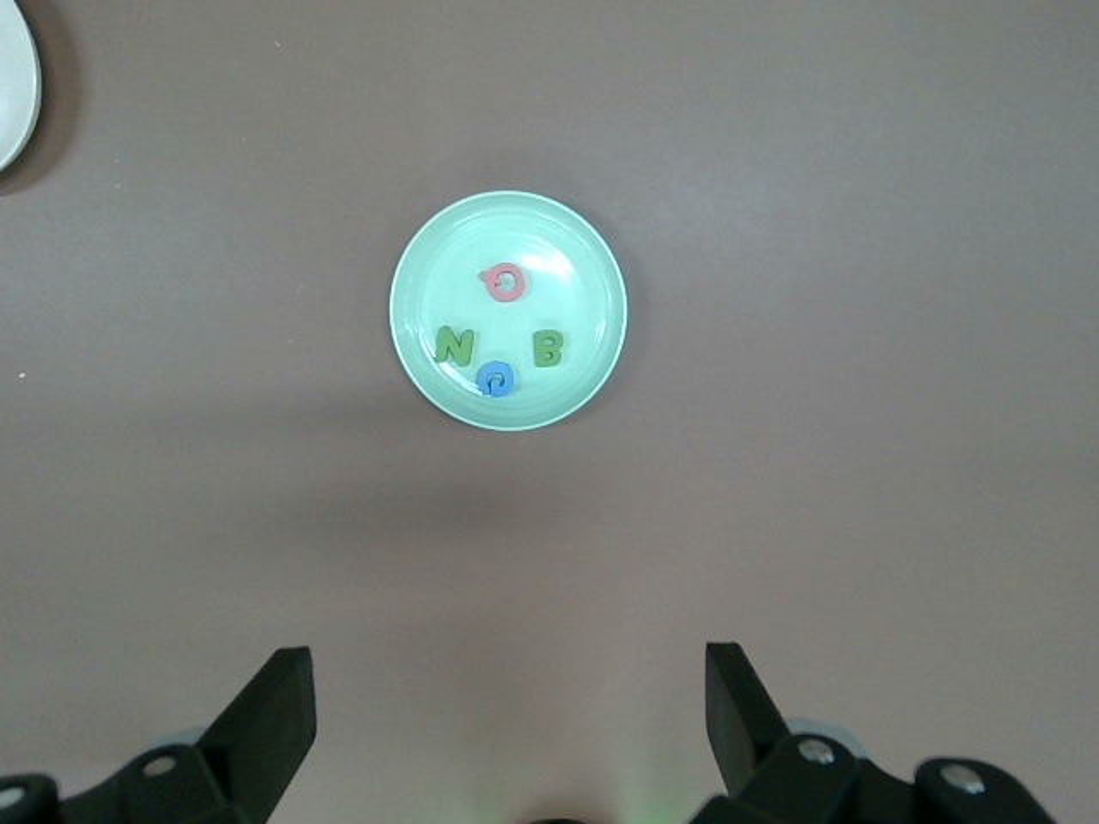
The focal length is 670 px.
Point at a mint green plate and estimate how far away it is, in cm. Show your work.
Position in the image: (509, 292)
Edges: (508, 191), (508, 430)
Size in pixels = 430 - 191 = 239 px
Physical size ≈ 19.9 cm
Distance = focal length * physical size / size in pixels = 670 * 19.9 / 239 = 55.8 cm
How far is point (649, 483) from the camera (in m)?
0.60
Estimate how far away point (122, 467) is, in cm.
61.3
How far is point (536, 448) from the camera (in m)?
0.60
